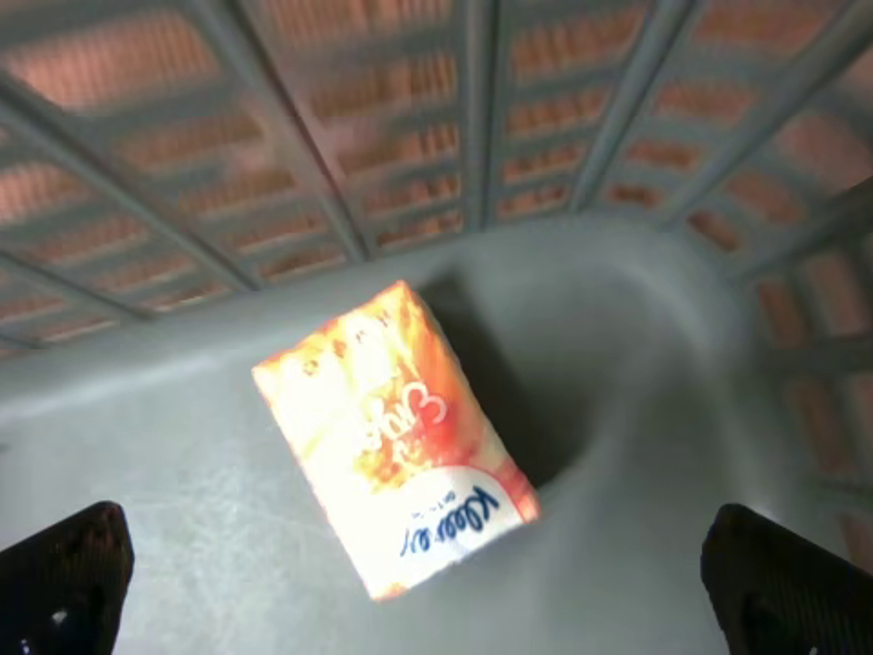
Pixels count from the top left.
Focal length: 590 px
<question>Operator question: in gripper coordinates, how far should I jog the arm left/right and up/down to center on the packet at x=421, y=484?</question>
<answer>0.2 cm right and 3.3 cm down</answer>
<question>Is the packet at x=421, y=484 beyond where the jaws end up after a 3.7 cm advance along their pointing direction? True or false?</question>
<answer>true</answer>
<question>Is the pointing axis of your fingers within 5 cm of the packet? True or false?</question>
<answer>true</answer>
